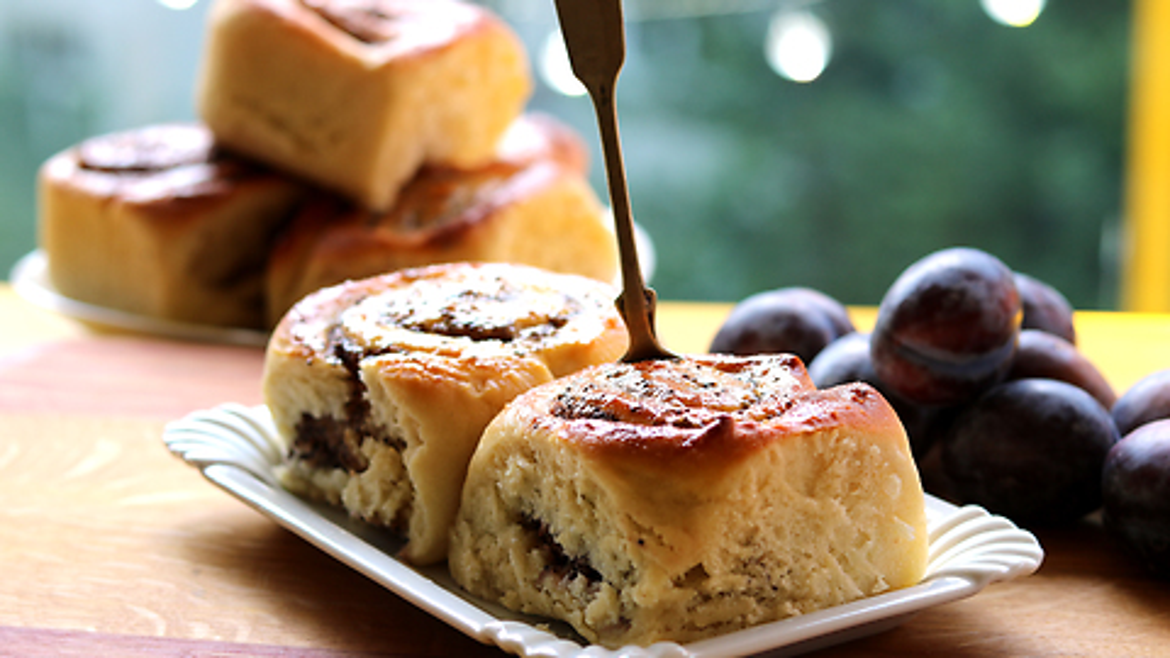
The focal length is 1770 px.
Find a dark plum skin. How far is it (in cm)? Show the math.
Location: (1029, 452)
Edges: (942, 456), (1115, 442)
Span in pixels = √((1115 − 942)² + (456 − 442)²) = 174 px
Real span ≈ 4.1 cm
Distance from the camera = focal length × real span / span in pixels = 1770 × 4.1 / 174 = 41.7 cm
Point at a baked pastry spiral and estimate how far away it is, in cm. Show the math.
Location: (688, 498)
Edges: (459, 512), (917, 488)
Span in pixels = √((917 − 459)² + (512 − 488)²) = 459 px
Real span ≈ 9.1 cm
Distance from the camera = focal length × real span / span in pixels = 1770 × 9.1 / 459 = 35.1 cm
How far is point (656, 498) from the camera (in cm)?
33.7
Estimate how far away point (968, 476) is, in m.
0.417
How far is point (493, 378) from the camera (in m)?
0.393
